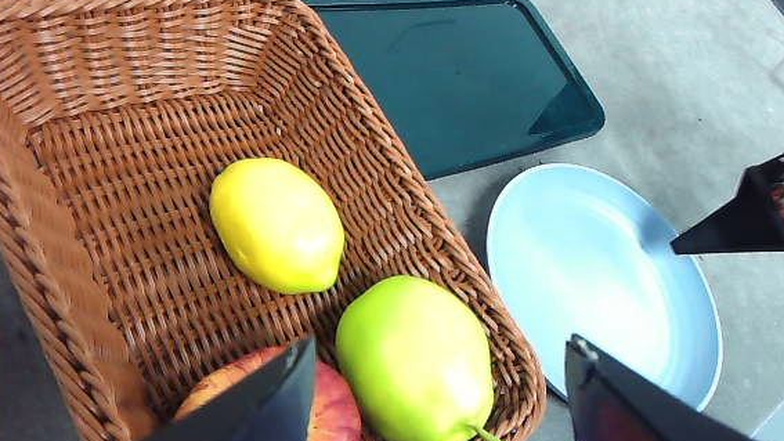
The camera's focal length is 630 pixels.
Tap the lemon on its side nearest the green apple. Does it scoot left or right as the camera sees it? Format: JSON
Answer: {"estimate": "left"}
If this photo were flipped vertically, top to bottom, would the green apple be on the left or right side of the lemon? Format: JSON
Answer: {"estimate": "right"}
